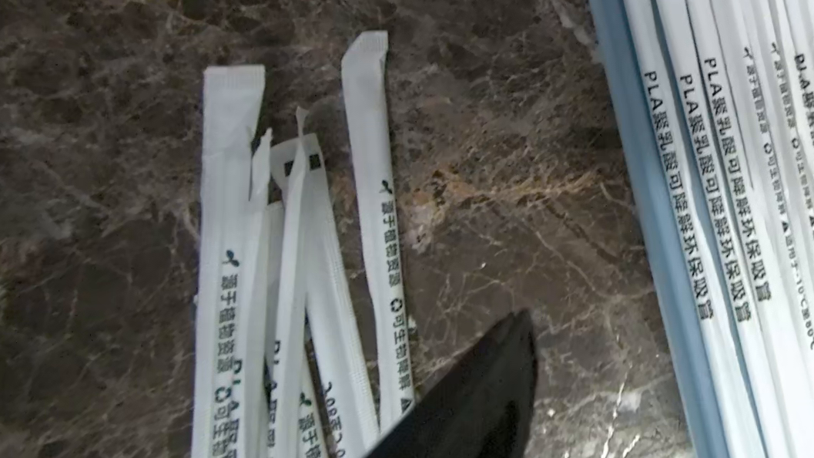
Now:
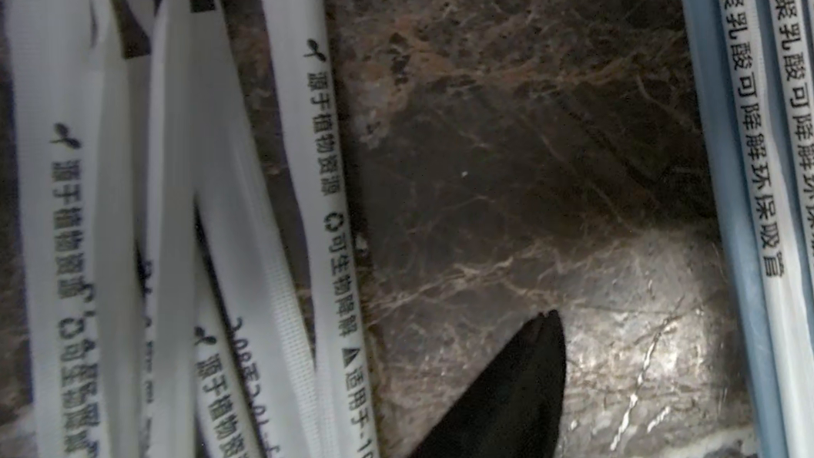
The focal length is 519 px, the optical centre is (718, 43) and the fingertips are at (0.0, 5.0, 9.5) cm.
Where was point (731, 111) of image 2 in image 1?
[667, 200]
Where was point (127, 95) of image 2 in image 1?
[268, 228]
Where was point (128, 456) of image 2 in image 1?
out of view
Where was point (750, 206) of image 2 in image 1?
[685, 267]
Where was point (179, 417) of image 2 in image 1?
out of view
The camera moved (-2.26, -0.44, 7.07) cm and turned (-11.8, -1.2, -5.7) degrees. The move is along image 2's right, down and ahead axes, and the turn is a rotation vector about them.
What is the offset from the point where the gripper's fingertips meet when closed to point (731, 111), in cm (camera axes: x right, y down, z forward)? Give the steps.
Same point in image 1: (667, 200)
Lens distortion: small
With the camera's turn undone = (667, 200) rotated by (11.8, 1.2, 5.7) degrees = (670, 84)
Shift in x = 670 − 731 = -61 px
Pixels from centre = 670 − 718 = -48 px
Depth = (focal length × move right − pixels from centre × move ahead) / shift = (519 × (-2.26) − (-48) × 7.07) / (-61) = (-1172.94 − (-339.36)) / (-61) = -833.58 / (-61) = 13.7 cm
Right of the camera = (x − centre x) × depth / focal length = (731 − 718) × 13.7 / 519 = 0.3 cm
Down from the camera = (y − centre y) × depth / focal length = (111 − 43) × 13.7 / 519 = 1.8 cm
From the fingertips = (right, down, depth) − fingertips = (0.3, 1.8, 13.7) − (0.0, 5.0, 9.5) = (0.3, -3.2, 4.2) cm
If I closed now, would that point be between the fingertips? no
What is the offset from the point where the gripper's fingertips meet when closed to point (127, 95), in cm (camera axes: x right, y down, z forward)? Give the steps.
Same point in image 1: (268, 228)
Lens distortion: small
With the camera's turn undone = (268, 228) rotated by (11.8, 1.2, 5.7) degrees = (294, 71)
Shift in x = 294 − 127 = 167 px
Pixels from centre = 294 − 718 = -424 px
Depth = (focal length × move right − pixels from centre × move ahead) / shift = (519 × (-2.26) − (-424) × 7.07) / 167 = (-1172.94 − (-2997.68)) / 167 = 1824.74 / 167 = 10.9 cm
Right of the camera = (x − centre x) × depth / focal length = (127 − 718) × 10.9 / 519 = -12.4 cm
Down from the camera = (y − centre y) × depth / focal length = (95 − 43) × 10.9 / 519 = 1.1 cm
From the fingertips = (right, down, depth) − fingertips = (-12.4, 1.1, 10.9) − (0.0, 5.0, 9.5) = (-12.4, -3.9, 1.4) cm
If I closed now, would that point be between the fingertips? no
